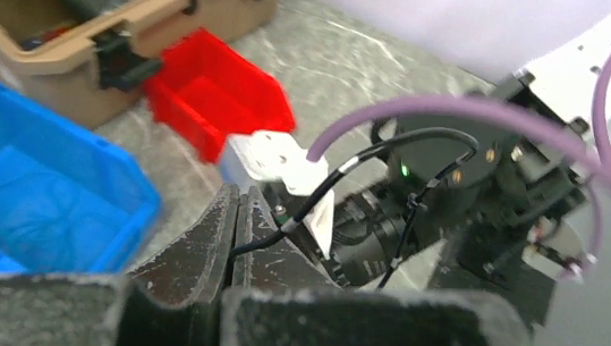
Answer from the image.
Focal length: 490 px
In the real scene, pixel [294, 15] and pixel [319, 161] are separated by 24 in, point to point.
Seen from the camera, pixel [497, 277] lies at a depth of 24 in.
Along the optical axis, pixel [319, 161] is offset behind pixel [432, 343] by 9 in.
